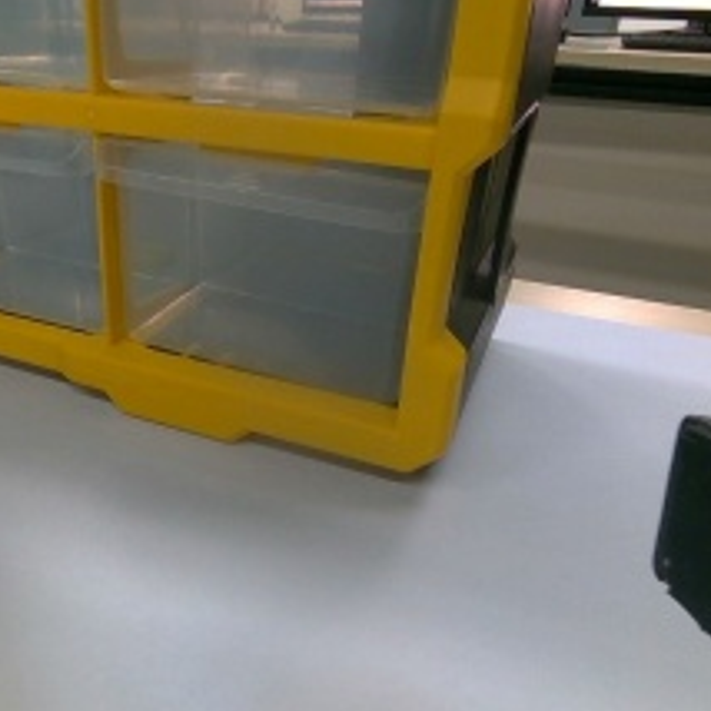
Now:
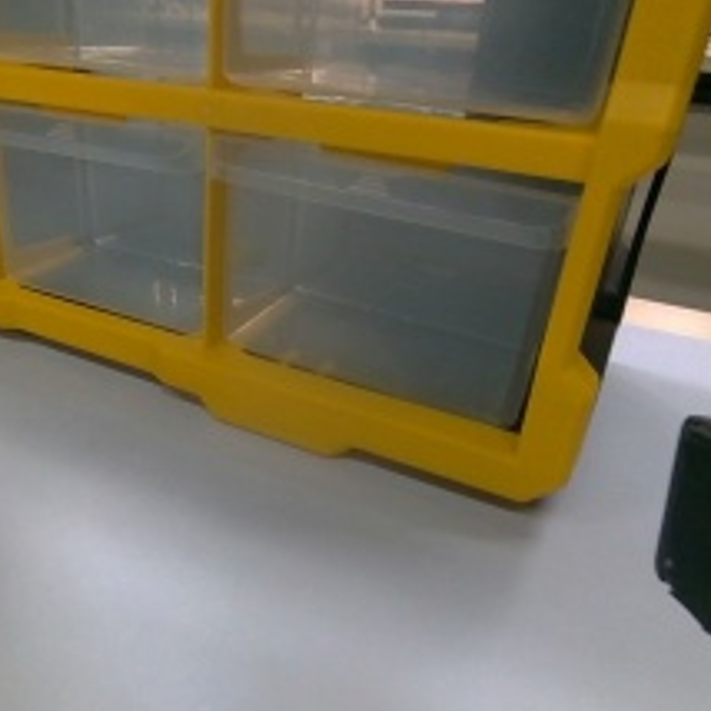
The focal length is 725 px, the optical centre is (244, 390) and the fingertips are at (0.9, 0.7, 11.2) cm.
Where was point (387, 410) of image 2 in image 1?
[280, 394]
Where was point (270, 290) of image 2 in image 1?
[174, 287]
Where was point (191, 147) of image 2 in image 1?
[79, 151]
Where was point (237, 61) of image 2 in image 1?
[119, 67]
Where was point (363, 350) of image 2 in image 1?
[261, 339]
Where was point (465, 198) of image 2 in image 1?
[331, 189]
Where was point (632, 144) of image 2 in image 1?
[467, 134]
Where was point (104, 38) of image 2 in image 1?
[4, 48]
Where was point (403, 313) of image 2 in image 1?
[297, 303]
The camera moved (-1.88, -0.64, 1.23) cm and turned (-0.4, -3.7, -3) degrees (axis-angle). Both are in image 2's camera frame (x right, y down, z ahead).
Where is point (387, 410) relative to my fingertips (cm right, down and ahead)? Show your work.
Same point in image 1: (280, 394)
Lens distortion: small
Corrected for the turn = (280, 394) rotated by (0.4, 3.7, 3) degrees = (327, 392)
Parallax in x = 327 - 387 = -60 px
Pixels from centre = 327 - 244 = 83 px
Depth = (focal length · move right - pixels from centre · move ahead) / parallax = (725 · (-1.88) - 83 · 1.23) / (-60) = (-1363 - 102.09) / (-60) = -1465.09 / (-60) = 24.4 cm
Right of the camera = (x - centre x) · depth / focal length = (387 - 244) · 24.4 / 725 = 4.8 cm
Down from the camera = (y - centre y) · depth / focal length = (410 - 390) · 24.4 / 725 = 0.7 cm
Offset = (right, down, depth) - fingertips = (4.8, 0.7, 24.4) - (0.9, 0.7, 11.2) = (3.9, 0.0, 13.2) cm
Is that point where the fingertips would close? no
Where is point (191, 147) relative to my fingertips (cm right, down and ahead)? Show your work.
Same point in image 1: (79, 151)
Lens distortion: small
Corrected for the turn = (79, 151) rotated by (0.4, 3.7, 3) degrees = (140, 141)
Parallax in x = 140 - 191 = -51 px
Pixels from centre = 140 - 244 = -104 px
Depth = (focal length · move right - pixels from centre · move ahead) / parallax = (725 · (-1.88) - (-104) · 1.23) / (-51) = (-1363 - (-127.92)) / (-51) = -1235.08 / (-51) = 24.2 cm
Right of the camera = (x - centre x) · depth / focal length = (191 - 244) · 24.2 / 725 = -1.8 cm
Down from the camera = (y - centre y) · depth / focal length = (147 - 390) · 24.2 / 725 = -8.1 cm
Offset = (right, down, depth) - fingertips = (-1.8, -8.1, 24.2) - (0.9, 0.7, 11.2) = (-2.7, -8.8, 13.0) cm
Is that point where the fingertips would close? no
